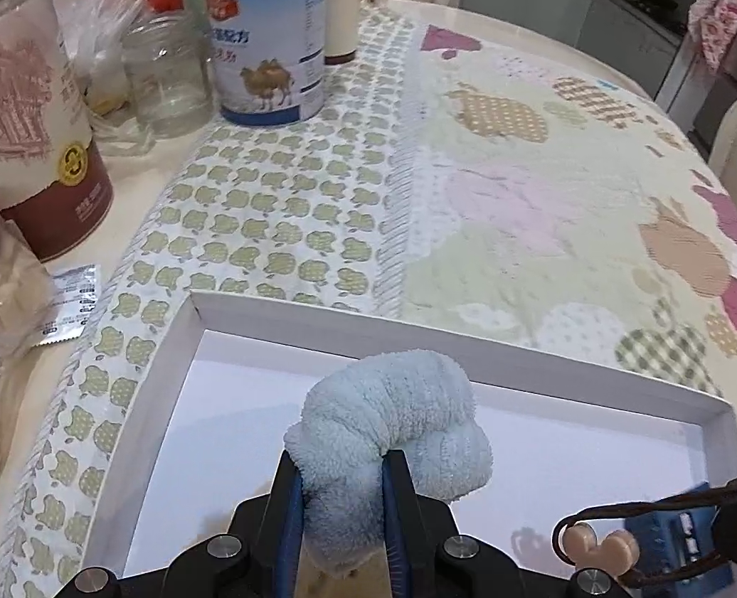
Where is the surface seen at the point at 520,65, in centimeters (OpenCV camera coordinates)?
(21.4, -33.3, 52.7)

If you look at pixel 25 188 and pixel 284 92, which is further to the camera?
pixel 284 92

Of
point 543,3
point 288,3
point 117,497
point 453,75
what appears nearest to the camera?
point 117,497

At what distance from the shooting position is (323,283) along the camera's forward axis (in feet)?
0.86

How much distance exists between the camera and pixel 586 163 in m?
0.39

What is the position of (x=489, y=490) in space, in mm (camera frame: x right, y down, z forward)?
(61, 92, 194)

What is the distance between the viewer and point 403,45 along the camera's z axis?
20.13 inches

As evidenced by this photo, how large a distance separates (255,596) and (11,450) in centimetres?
21.7

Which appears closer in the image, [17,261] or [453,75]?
[17,261]

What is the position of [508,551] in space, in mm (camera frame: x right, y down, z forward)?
(69, 118, 176)

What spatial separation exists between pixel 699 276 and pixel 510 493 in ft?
0.95

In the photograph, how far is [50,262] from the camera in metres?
0.26

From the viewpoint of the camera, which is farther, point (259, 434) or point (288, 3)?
point (288, 3)

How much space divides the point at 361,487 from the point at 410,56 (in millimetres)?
525

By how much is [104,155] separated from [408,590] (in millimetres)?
406

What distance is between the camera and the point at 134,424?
0.555ft

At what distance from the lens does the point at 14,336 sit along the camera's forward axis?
19.0 cm

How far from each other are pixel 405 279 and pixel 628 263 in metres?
0.19

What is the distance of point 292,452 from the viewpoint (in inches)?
4.14

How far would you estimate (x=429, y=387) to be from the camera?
0.12 meters

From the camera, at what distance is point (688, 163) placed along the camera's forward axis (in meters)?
0.45

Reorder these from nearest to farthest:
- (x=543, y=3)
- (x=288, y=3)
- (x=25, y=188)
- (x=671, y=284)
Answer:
(x=25, y=188), (x=288, y=3), (x=671, y=284), (x=543, y=3)

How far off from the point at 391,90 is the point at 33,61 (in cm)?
33.5
